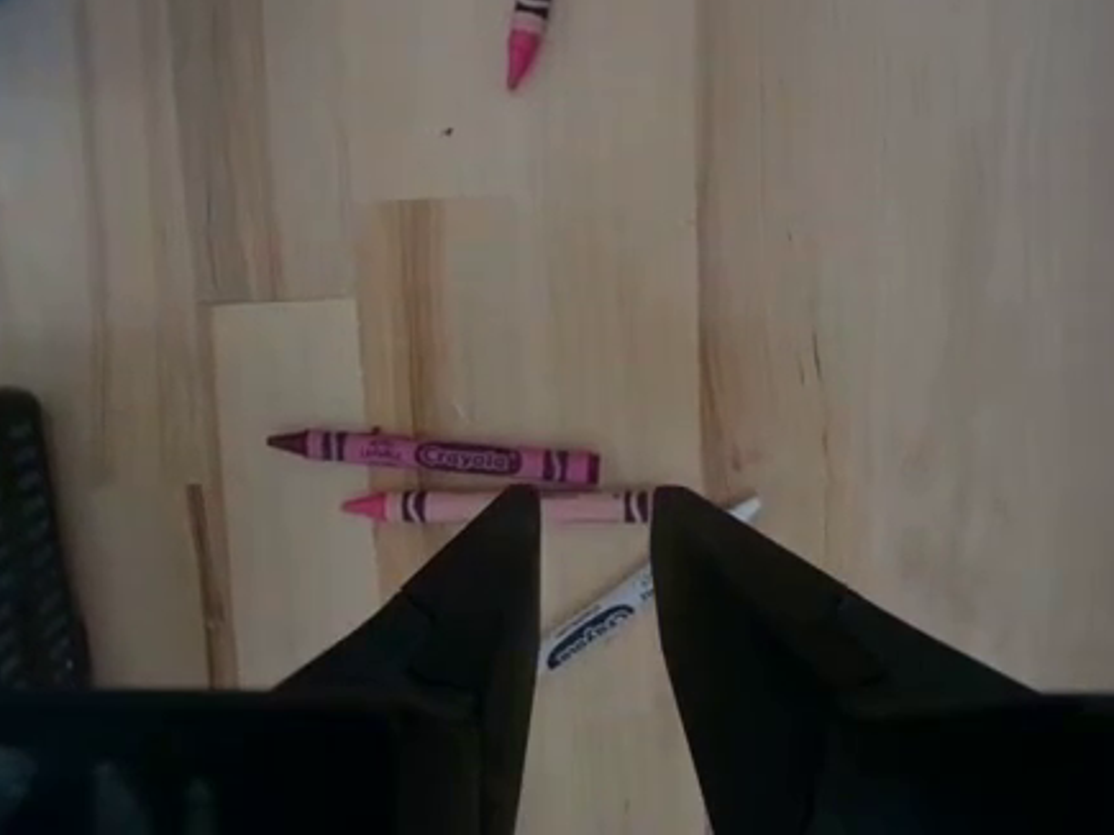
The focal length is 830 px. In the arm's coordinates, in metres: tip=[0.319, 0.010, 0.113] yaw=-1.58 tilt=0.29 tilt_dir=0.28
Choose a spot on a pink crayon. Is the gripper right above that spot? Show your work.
Pink crayon: at (390, 505)
Where the gripper would land: (611, 421)
Gap right in the image ≈ -0.061 m
Gap up in the image ≈ -0.024 m
Image right, in the arm's axes = (cos(yaw), sin(yaw)) = (cos(-1.58), sin(-1.58)) = (-0.009, -1.000)
Image up, in the arm's axes = (-sin(yaw), cos(yaw)) = (1.000, -0.009)
Move = gap right × image right + gap up × image up = -0.061 × (-0.009, -1.000) + (-0.024) × (1.000, -0.009) = (-0.023, 0.061) m
Goal = tip + move = (0.319, 0.010) + (-0.023, 0.061) = (0.296, 0.071) m
Length of the move = √((-0.023)² + 0.061²) = 0.065 m
Lined up (within 0.02 m)? 0.065 ≥ 0.02, so no
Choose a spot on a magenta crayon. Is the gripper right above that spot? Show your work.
Magenta crayon: at (533, 464)
Where the gripper would land: (611, 421)
Gap right in the image ≈ -0.021 m
Gap up in the image ≈ -0.011 m
Image right, in the arm's axes = (cos(yaw), sin(yaw)) = (cos(-1.58), sin(-1.58)) = (-0.009, -1.000)
Image up, in the arm's axes = (-sin(yaw), cos(yaw)) = (1.000, -0.009)
Move = gap right × image right + gap up × image up = -0.021 × (-0.009, -1.000) + (-0.011) × (1.000, -0.009) = (-0.011, 0.021) m
Goal = tip + move = (0.319, 0.010) + (-0.011, 0.021) = (0.308, 0.031) m
Length of the move = √((-0.011)² + 0.021²) = 0.024 m
Lined up (within 0.02 m)? 0.024 ≥ 0.02, so no
